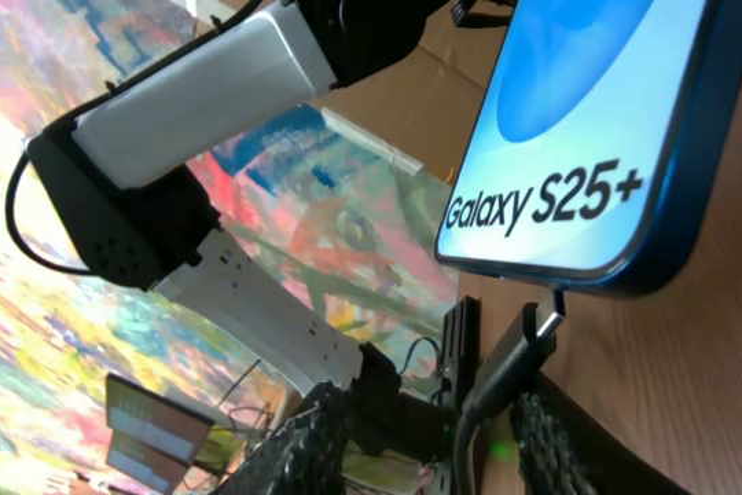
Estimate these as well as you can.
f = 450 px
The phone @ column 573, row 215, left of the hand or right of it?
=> Right
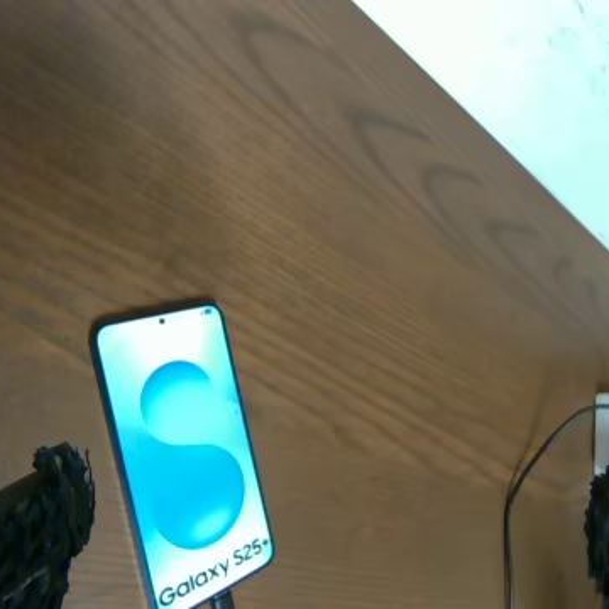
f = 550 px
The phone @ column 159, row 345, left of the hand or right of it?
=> Left
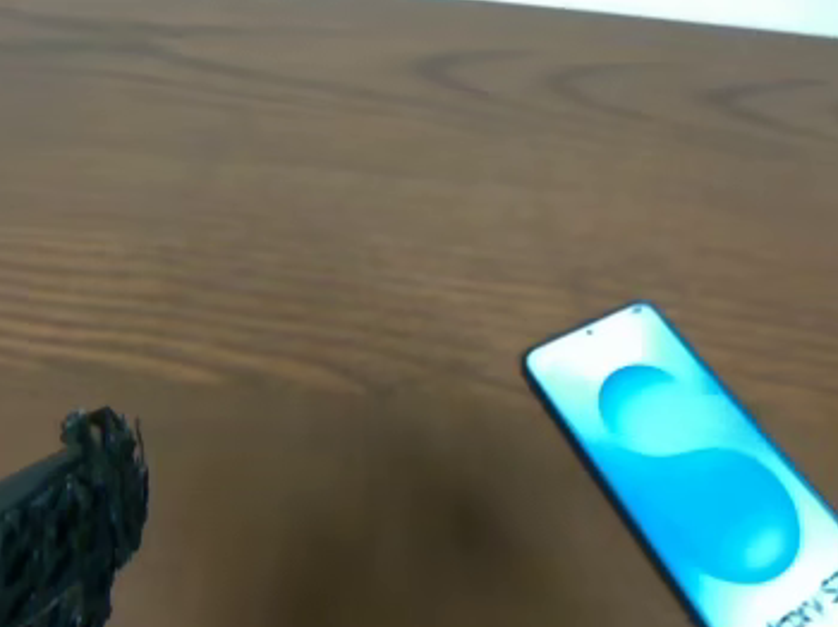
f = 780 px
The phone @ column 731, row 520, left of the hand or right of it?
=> Right
